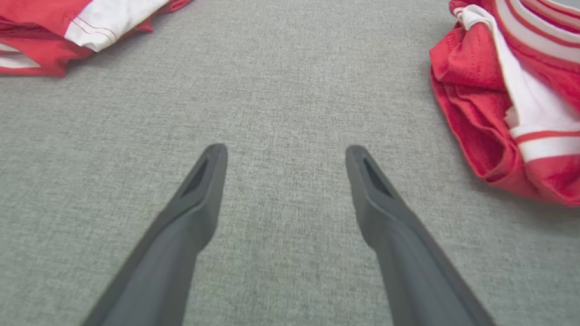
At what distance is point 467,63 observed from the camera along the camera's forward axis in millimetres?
161

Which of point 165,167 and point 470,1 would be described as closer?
point 165,167

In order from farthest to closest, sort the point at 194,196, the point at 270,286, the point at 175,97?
the point at 175,97 → the point at 270,286 → the point at 194,196

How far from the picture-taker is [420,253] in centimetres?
6.7

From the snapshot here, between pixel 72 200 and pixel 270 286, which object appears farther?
pixel 72 200

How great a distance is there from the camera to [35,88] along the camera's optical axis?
20.1 cm

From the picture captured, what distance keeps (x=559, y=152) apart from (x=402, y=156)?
0.065 metres

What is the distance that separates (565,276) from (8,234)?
24.2 centimetres

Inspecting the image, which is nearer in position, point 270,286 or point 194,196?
point 194,196

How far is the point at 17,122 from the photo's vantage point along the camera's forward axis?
182mm

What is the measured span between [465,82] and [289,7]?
167 mm

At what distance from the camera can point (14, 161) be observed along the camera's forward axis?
16.5 centimetres

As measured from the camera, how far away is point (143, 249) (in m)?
0.071

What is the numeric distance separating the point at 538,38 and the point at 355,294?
16.0cm

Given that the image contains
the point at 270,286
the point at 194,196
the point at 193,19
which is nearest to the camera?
the point at 194,196

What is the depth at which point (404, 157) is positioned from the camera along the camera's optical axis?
0.161m

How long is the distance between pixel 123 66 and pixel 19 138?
7.5 centimetres

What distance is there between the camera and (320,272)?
131 mm

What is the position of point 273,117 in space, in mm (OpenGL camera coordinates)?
(-9, 27, -178)

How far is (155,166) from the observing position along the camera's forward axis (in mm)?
161

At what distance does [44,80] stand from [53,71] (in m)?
0.011

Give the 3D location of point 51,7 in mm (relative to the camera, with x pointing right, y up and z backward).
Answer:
(-157, 102, -194)

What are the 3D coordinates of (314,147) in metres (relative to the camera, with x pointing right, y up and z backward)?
(0.013, 0.009, -0.165)
